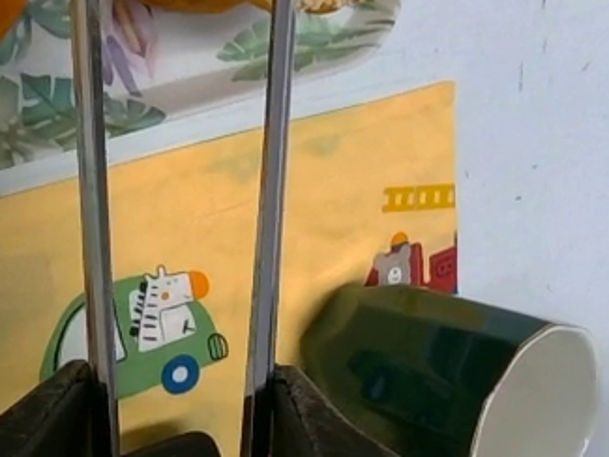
What's the camera-distance offset of pixel (162, 401) beyond pixel (51, 263)?
a. 4 cm
b. 3 cm
c. 2 cm
d. 7 cm
Answer: a. 4 cm
How far away from the viewer does pixel (325, 60) sit?
a. 19 cm
b. 33 cm
c. 11 cm
d. 58 cm
Answer: b. 33 cm
Between pixel (263, 426) and pixel (536, 437), how much farther out is the latter?
a. 17 cm
b. 9 cm
Answer: a. 17 cm
How far is it from pixel (263, 426) over to pixel (536, 437)?
a. 40 cm
b. 79 cm
c. 20 cm
d. 10 cm
Answer: c. 20 cm
Checking: how far is pixel (548, 323) from my camera right now?
a. 29 cm
b. 49 cm
Answer: a. 29 cm
